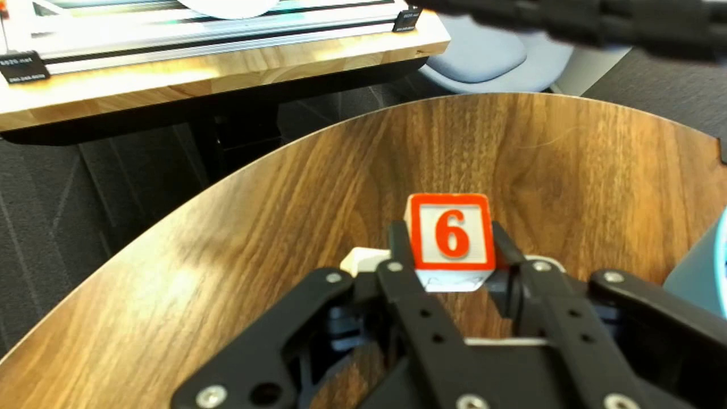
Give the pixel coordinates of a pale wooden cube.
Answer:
(365, 259)

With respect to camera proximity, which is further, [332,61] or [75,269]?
[75,269]

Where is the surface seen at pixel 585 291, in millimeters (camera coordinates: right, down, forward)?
(64, 25, 121)

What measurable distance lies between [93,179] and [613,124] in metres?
1.339

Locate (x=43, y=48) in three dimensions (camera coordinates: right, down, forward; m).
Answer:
(-0.329, -0.161, 0.424)

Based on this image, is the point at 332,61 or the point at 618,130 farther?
the point at 332,61

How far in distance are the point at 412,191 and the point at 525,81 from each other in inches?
48.78

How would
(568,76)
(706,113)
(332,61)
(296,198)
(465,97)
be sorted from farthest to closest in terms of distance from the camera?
(568,76), (706,113), (332,61), (465,97), (296,198)

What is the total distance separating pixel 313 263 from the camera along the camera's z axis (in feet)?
0.684

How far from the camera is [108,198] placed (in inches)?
47.56

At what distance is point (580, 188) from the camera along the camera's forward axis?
0.278 m

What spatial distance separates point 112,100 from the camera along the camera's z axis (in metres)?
0.468

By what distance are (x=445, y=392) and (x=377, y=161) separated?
7.21 inches

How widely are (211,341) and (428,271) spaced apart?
0.341 feet

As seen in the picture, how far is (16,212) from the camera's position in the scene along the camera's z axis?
1135mm

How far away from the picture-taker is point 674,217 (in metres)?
0.290

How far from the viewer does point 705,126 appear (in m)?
1.069

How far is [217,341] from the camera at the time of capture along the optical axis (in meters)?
0.183
